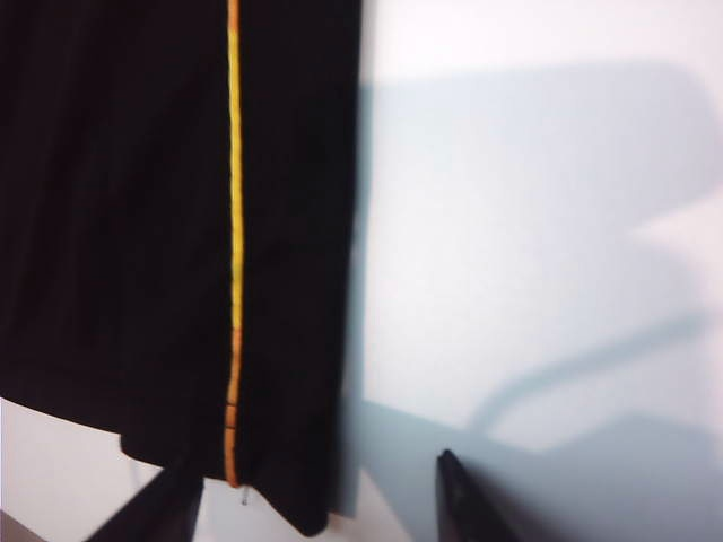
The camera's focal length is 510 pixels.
**Which direction, up or down in its own view, must the hand go to point right at the black cloth @ column 116, row 206?**
Up.

**Q: lateral offset of the black cloth @ column 116, row 206 from the end effector's fingertips.**
Close to 7.5 cm to the left.

**By how much should the gripper move forward to bring its tips level with the black cloth @ column 116, row 206?**
Close to 9.0 cm.

